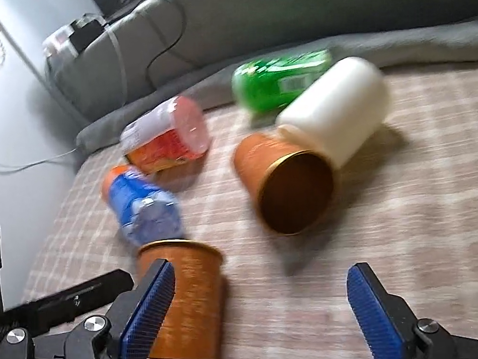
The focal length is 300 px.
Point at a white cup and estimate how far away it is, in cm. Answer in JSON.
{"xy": [347, 104], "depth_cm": 23.1}
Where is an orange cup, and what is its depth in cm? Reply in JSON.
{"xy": [188, 334], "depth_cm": 17.9}
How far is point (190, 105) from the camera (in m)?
0.369
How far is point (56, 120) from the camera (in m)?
0.582
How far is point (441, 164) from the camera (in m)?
0.223
